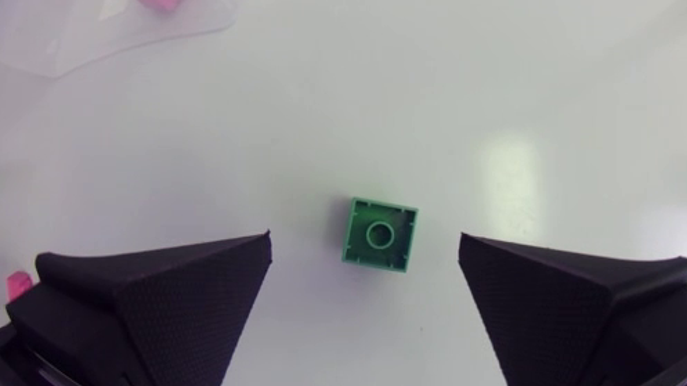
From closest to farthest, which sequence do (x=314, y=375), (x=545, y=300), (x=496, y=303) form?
(x=545, y=300) < (x=496, y=303) < (x=314, y=375)

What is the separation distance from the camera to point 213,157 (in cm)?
17.7

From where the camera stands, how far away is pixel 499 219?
0.164 metres

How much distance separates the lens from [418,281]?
0.166 m

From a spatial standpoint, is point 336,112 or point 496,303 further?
point 336,112

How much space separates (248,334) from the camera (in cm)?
17.3

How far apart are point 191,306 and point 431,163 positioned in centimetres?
13.9

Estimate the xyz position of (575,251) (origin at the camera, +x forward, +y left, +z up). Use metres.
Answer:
(0.158, -0.146, -0.041)

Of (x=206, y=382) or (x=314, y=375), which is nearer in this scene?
(x=206, y=382)

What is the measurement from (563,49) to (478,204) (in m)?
0.130

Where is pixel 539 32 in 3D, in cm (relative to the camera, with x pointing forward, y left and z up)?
(16.4, -13.4, 10.8)

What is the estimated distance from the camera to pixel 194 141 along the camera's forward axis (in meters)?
0.179

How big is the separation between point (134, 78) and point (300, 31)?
0.432 ft

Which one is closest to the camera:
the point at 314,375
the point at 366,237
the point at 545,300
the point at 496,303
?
the point at 545,300

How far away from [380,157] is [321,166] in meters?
0.033

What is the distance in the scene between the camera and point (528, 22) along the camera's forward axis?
0.541 ft

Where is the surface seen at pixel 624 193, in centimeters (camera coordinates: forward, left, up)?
(15.6, -19.6, -0.6)

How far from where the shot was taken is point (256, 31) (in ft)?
0.585

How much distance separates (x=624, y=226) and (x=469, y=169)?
0.435 ft

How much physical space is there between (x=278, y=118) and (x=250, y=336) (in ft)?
0.434

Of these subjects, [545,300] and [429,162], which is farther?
[429,162]

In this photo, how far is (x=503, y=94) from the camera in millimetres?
165

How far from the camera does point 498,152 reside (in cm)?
16.5
